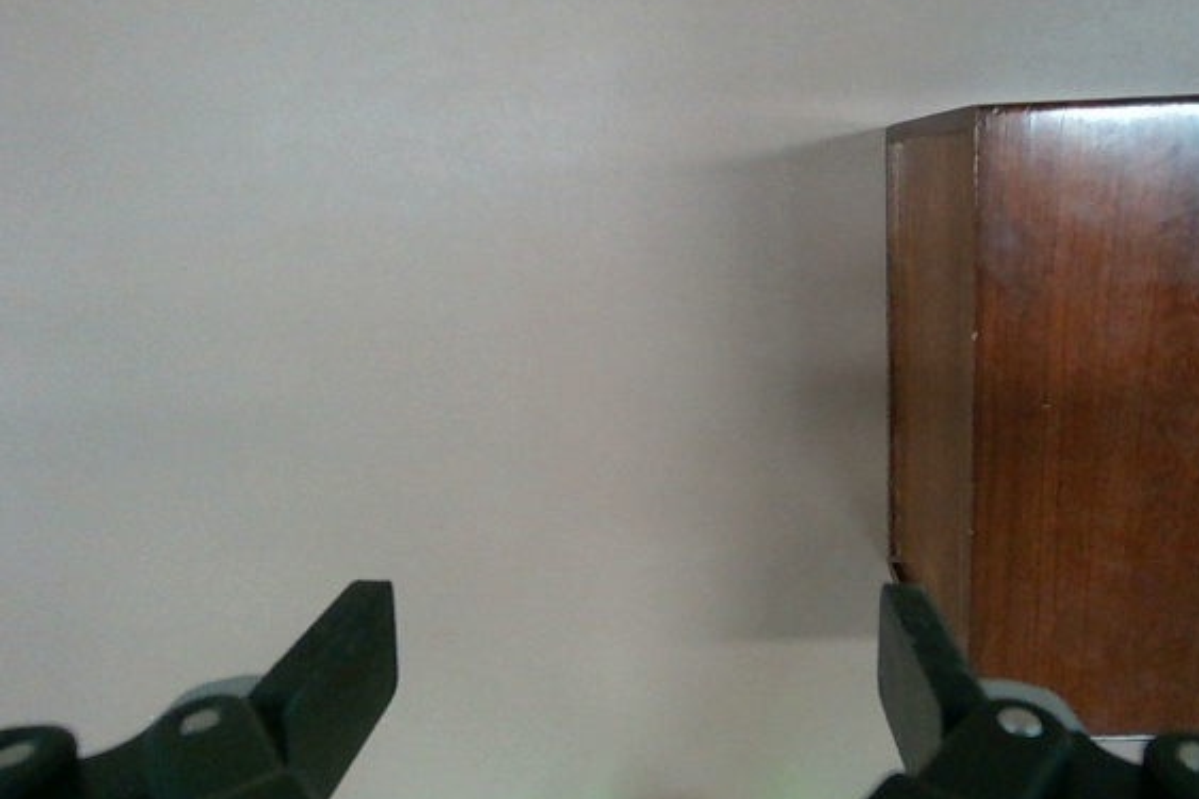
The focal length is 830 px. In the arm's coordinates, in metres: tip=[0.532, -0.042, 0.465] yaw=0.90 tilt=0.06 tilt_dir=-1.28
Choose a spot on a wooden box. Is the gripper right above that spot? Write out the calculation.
Wooden box: pixel (1129, 275)
Going straight down, the gripper lands at: (697, 310)
Offset right in the image ~ 0.222 m
Offset up in the image ~ 0.043 m
Image right, in the arm's axes = (cos(yaw), sin(yaw)) = (cos(0.90), sin(0.90)) = (0.622, 0.783)
Image up, in the arm's axes = (-sin(yaw), cos(yaw)) = (-0.783, 0.622)
Move = offset right * image right + offset up * image up = 0.222 * (0.622, 0.783) + 0.043 * (-0.783, 0.622) = (0.104, 0.201) m
Goal = tip + move = (0.532, -0.042) + (0.104, 0.201) = (0.636, 0.159) m
Length of the move = sqrt(0.104**2 + 0.201**2) = 0.226 m
Lined up (within 0.02 m)? 0.226 >= 0.02, so no
